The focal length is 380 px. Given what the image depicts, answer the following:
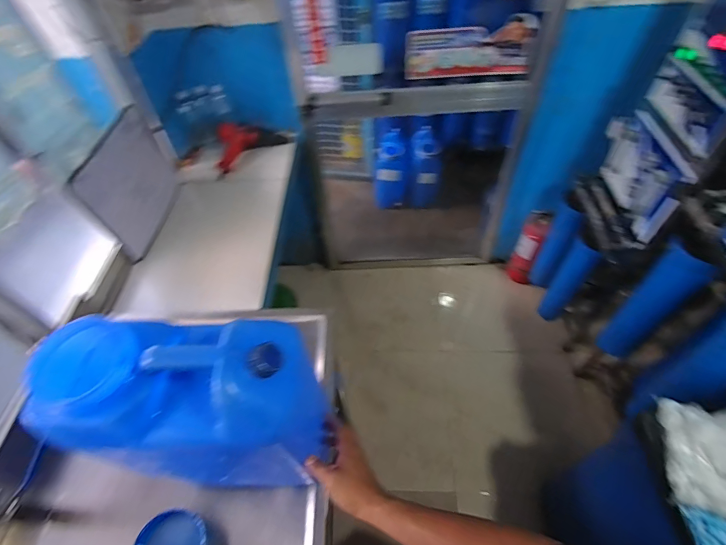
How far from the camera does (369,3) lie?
1767 millimetres

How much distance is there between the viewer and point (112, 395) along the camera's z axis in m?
0.452

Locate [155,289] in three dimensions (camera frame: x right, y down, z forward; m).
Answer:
(-0.621, 0.051, 1.136)

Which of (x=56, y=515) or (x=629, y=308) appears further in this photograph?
(x=629, y=308)

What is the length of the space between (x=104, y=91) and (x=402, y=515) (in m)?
1.426

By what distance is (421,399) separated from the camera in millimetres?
1597

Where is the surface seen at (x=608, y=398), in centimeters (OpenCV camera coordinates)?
(98.7, 50.4, 152.5)

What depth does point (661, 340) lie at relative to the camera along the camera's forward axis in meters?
1.375

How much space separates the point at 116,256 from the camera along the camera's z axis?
41.91 inches

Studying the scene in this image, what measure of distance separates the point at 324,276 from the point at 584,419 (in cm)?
136.1

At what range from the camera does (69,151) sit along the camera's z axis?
0.906 m

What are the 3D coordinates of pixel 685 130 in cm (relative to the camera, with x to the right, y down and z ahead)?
(87.3, -38.3, 103.0)

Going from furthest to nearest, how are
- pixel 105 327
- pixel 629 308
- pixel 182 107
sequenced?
1. pixel 182 107
2. pixel 629 308
3. pixel 105 327

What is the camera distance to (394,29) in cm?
185.4

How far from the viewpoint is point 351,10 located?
69.46 inches

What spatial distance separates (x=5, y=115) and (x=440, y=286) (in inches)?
69.26

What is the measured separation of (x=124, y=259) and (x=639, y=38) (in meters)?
1.701

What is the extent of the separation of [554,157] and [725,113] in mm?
623

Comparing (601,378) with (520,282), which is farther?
(520,282)

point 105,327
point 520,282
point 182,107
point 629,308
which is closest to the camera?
point 105,327

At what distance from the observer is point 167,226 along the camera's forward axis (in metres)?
1.203

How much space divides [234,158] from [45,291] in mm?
714

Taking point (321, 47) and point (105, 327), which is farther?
point (321, 47)
